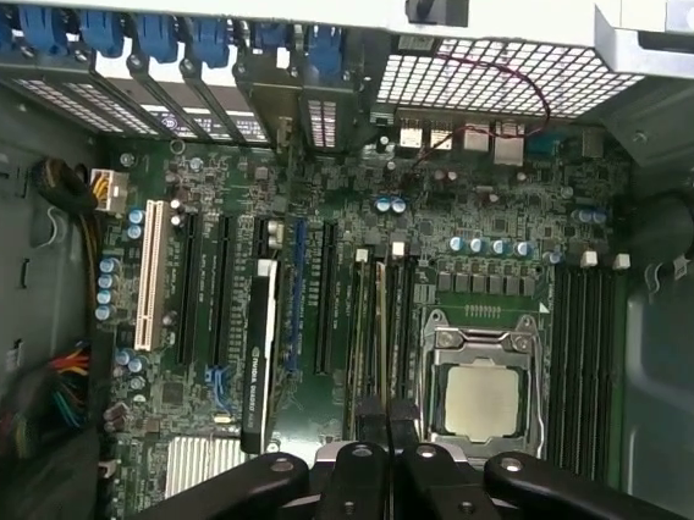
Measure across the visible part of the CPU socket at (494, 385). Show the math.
Real span ≈ 7.3 cm
Edges: (419, 385), (539, 385)
Span in the image = 539 - 419 = 120 px
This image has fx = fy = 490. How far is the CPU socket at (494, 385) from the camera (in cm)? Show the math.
Distance = focal length * real span / span in the image = 490 * 7.3 / 120 = 29.8 cm
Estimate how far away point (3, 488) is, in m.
0.19
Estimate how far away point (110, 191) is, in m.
0.27
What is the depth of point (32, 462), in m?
0.21
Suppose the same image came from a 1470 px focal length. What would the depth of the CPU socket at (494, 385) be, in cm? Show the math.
Distance = focal length * real span / span in the image = 1470 * 7.3 / 120 = 89.4 cm
